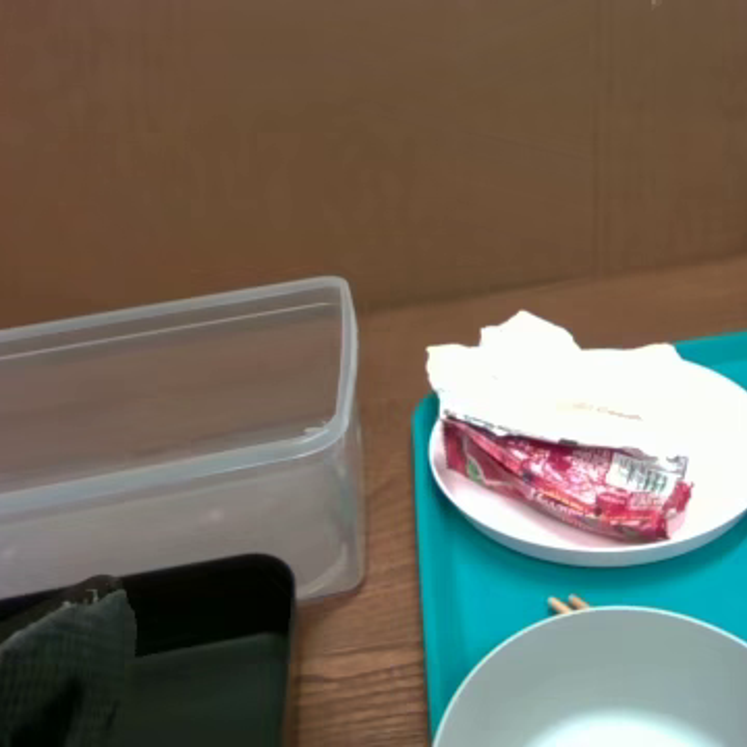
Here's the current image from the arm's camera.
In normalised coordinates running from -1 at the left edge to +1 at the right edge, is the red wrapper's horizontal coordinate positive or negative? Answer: positive
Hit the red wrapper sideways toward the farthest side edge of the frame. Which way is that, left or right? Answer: left
